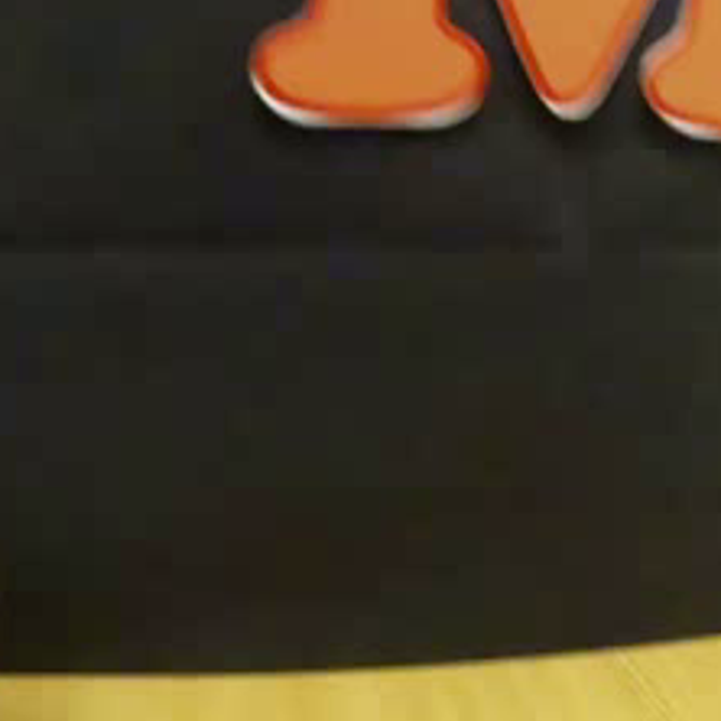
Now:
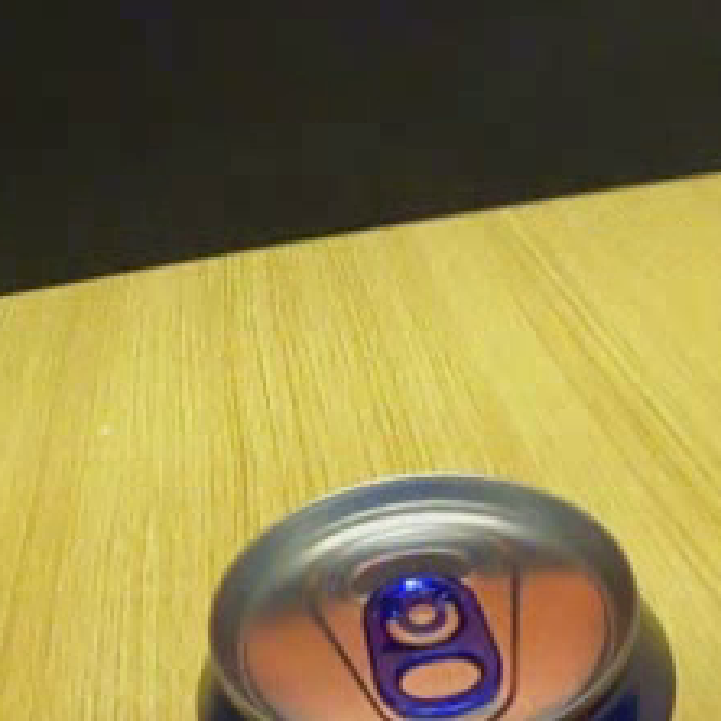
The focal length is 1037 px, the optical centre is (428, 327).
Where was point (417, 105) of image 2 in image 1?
[577, 574]
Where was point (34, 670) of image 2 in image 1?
out of view
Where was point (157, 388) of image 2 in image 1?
out of view
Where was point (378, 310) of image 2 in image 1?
[535, 720]
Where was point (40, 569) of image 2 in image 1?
out of view
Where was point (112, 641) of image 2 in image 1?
out of view
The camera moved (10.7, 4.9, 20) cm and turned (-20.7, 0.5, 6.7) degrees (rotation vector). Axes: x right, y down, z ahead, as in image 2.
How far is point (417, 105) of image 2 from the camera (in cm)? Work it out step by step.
Same point in image 1: (577, 574)
Lens distortion: too large to triangulate
Depth by eye ~ 49.9 cm
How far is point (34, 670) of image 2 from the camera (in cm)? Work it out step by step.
Same point in image 1: out of view, so can't triangulate
Depth by eye ~ 29.3 cm
